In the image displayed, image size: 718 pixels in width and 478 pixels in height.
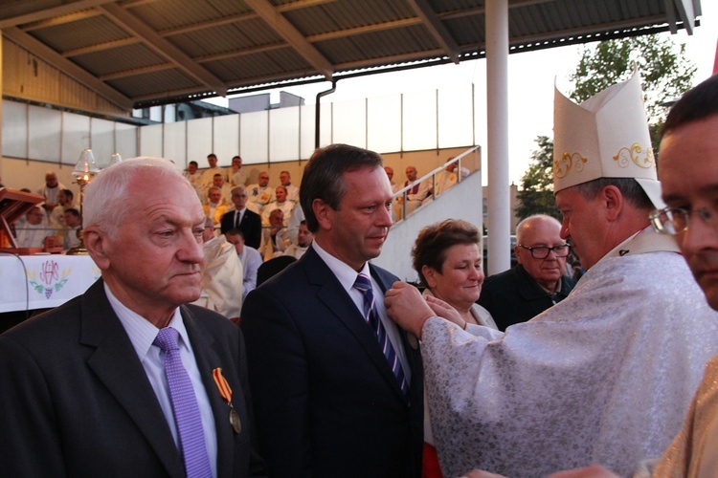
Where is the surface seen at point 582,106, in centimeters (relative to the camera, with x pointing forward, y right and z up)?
(253, 87, 52)

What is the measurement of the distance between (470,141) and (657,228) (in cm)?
1524

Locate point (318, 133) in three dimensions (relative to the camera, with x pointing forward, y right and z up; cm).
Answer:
(1731, -109, 282)

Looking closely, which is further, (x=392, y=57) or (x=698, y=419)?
(x=392, y=57)

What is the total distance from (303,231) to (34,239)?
569 centimetres

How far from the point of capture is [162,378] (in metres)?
1.74

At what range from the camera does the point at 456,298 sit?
10.6ft

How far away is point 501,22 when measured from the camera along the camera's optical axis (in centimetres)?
978

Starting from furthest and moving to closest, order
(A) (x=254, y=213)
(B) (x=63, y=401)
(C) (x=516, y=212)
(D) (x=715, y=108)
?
(C) (x=516, y=212), (A) (x=254, y=213), (B) (x=63, y=401), (D) (x=715, y=108)

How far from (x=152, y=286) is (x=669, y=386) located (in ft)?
4.81

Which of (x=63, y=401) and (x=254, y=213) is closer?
(x=63, y=401)

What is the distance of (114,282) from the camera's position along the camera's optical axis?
1.79 m

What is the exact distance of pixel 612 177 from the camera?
87.5 inches

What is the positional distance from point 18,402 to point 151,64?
52.4 feet

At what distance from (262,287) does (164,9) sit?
13.0 meters

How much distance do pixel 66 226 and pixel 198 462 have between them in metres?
10.2

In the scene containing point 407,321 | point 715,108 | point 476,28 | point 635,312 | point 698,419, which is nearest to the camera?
point 715,108

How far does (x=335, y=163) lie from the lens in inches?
95.5

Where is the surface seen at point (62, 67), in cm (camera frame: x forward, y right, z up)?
(1670, -763, 443)

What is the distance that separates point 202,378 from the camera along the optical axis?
186cm

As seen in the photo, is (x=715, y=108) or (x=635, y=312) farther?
(x=635, y=312)

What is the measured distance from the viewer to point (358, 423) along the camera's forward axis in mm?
2170

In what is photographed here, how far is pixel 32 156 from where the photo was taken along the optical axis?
55.3 ft
